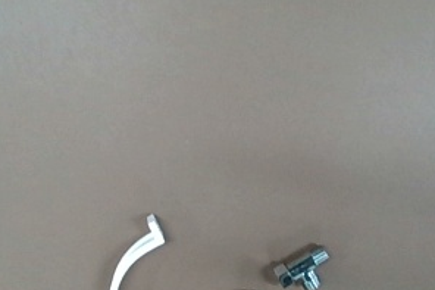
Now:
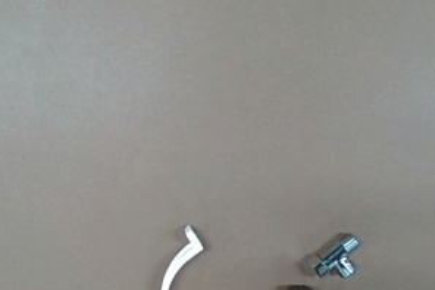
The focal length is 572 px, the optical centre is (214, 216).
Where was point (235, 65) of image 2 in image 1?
[228, 47]
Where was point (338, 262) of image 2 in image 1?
[305, 275]
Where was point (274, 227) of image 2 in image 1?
[243, 228]
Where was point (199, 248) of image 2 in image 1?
[160, 239]
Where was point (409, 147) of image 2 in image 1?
[397, 165]
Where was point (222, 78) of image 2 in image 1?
[212, 59]
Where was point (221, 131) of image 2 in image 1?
[202, 117]
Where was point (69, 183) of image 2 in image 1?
[26, 149]
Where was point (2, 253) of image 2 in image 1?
out of view
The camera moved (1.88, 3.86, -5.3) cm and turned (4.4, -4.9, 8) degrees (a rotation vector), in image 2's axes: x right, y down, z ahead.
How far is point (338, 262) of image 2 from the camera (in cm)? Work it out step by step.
Same point in image 1: (305, 275)
Lens distortion: small
With the camera's turn undone = (305, 275) rotated by (-4.4, 4.9, -8) degrees = (368, 304)
Parallax in y = 304 - 262 = 42 px
Pixels from centre = 304 - 216 = 88 px
Depth = (focal length * move down - pixels from centre * move ahead) / parallax = (572 * 3.86 - 88 * (-5.3)) / 42 = (2207.92 - (-466.4)) / 42 = 2674.32 / 42 = 63.7 cm
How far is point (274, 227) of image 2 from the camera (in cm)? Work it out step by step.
Same point in image 1: (243, 228)
Lens distortion: small
With the camera's turn undone = (243, 228) rotated by (-4.4, 4.9, -8) degrees = (297, 265)
Parallax in y = 265 - 227 = 38 px
Pixels from centre = 265 - 216 = 49 px
Depth = (focal length * move down - pixels from centre * move ahead) / parallax = (572 * 3.86 - 49 * (-5.3)) / 38 = (2207.92 - (-259.7)) / 38 = 2467.62 / 38 = 64.9 cm
